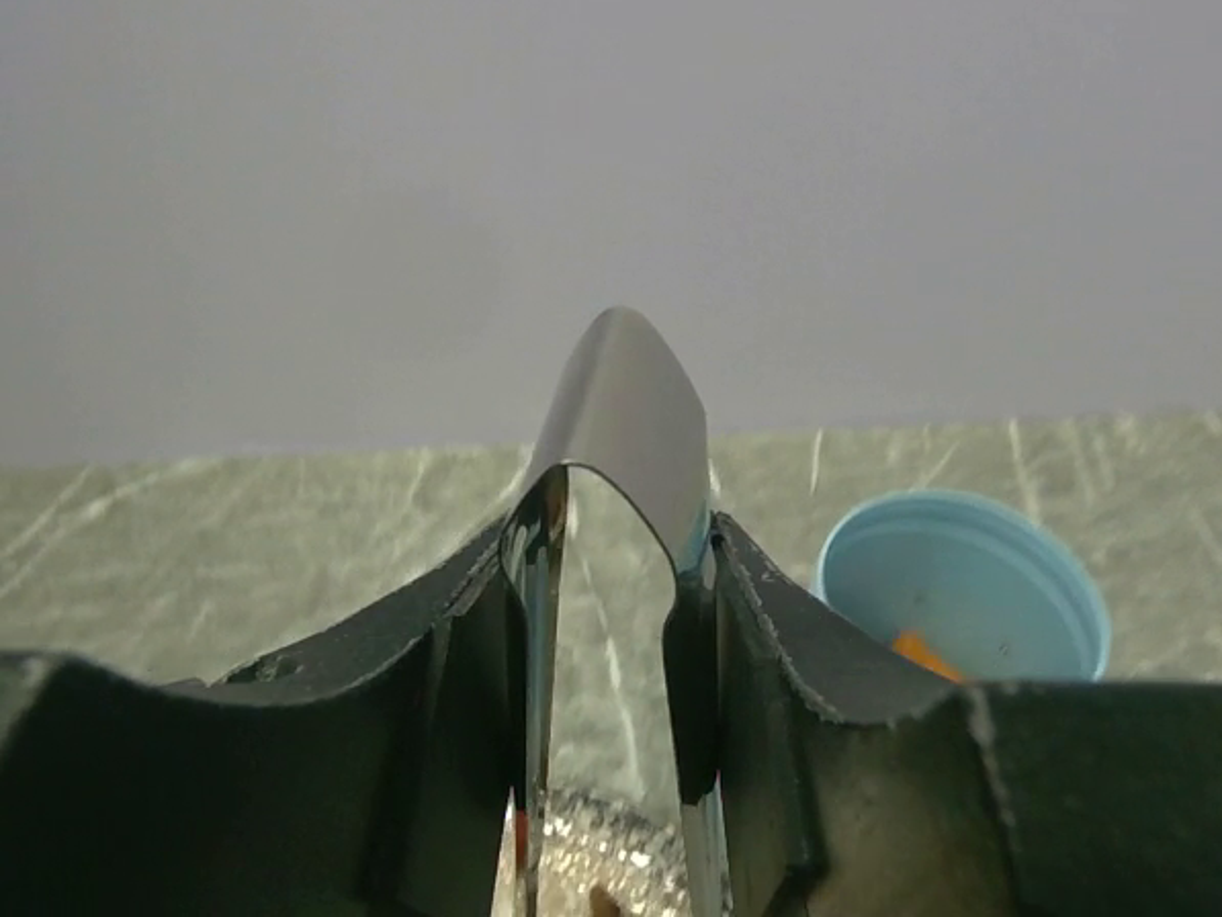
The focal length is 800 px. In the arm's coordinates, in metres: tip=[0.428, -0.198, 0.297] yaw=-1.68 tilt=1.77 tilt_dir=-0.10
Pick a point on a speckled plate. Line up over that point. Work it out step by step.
Speckled plate: pixel (602, 844)
Going straight down, the gripper lands: below the image
Error right in the image ≈ -0.004 m
Error up in the image ≈ 0.054 m
Image right, in the arm's axes = (cos(yaw), sin(yaw)) = (cos(-1.68), sin(-1.68)) = (-0.109, -0.994)
Image up, in the arm's axes = (-sin(yaw), cos(yaw)) = (0.994, -0.109)
Move = error right * image right + error up * image up = -0.004 * (-0.109, -0.994) + 0.054 * (0.994, -0.109) = (0.054, -0.002) m
Target = tip + move = (0.428, -0.198) + (0.054, -0.002) = (0.482, -0.200) m
Length of the move = sqrt(0.054^2 + (-0.002)^2) = 0.054 m
Lined up before moving (within 0.02 m)? 0.054 >= 0.02, so no
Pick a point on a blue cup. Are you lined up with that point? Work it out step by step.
Blue cup: pixel (952, 568)
Going straight down, the gripper lands: below the image
Error right in the image ≈ 0.144 m
Error up in the image ≈ 0.133 m
Image right, in the arm's axes = (cos(yaw), sin(yaw)) = (cos(-1.68), sin(-1.68)) = (-0.109, -0.994)
Image up, in the arm's axes = (-sin(yaw), cos(yaw)) = (0.994, -0.109)
Move = error right * image right + error up * image up = 0.144 * (-0.109, -0.994) + 0.133 * (0.994, -0.109) = (0.117, -0.158) m
Target = tip + move = (0.428, -0.198) + (0.117, -0.158) = (0.545, -0.356) m
Length of the move = sqrt(0.117^2 + (-0.158)^2) = 0.197 m
Lined up (within 0.02 m)? 0.197 >= 0.02, so no
